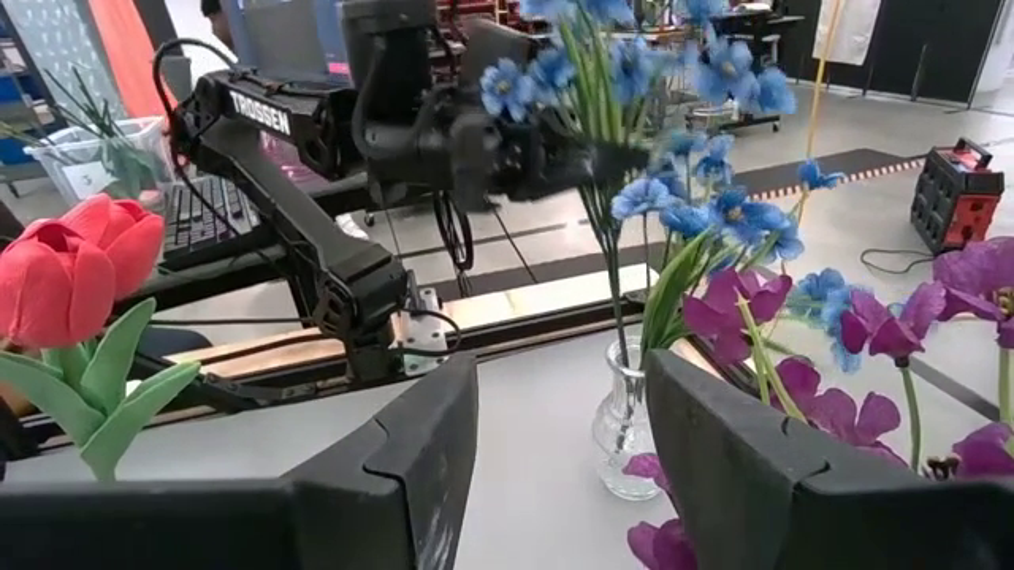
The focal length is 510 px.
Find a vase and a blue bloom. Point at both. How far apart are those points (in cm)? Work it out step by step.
Vase: at (621, 426), depth ≈ 40.7 cm
Blue bloom: at (509, 87), depth ≈ 29.4 cm
Difference in the image plane ≈ 24.2 cm
Depth difference = 40.7 − 29.4 = 11.3 cm
Straight-line distance = √(difference in the image plane² + depth difference²) = √(24.2² + 11.3²) = 26.7 cm
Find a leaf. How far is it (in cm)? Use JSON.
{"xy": [103, 380], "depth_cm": 22.2}
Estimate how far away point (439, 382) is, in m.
0.09
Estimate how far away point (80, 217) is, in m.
0.19
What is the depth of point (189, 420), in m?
0.55
